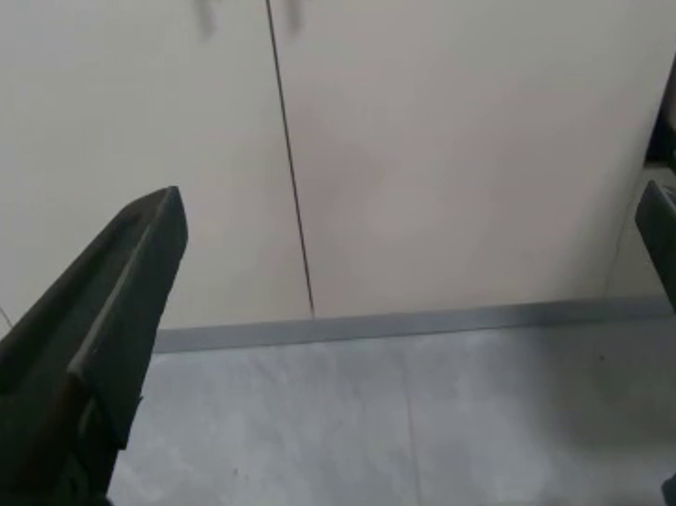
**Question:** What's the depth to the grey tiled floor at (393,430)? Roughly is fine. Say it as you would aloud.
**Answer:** Eighty-six centimetres

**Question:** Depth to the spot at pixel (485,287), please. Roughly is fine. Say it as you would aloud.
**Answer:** Eighty-four centimetres

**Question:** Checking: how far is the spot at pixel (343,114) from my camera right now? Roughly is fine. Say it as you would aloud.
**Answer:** Sixty-four centimetres

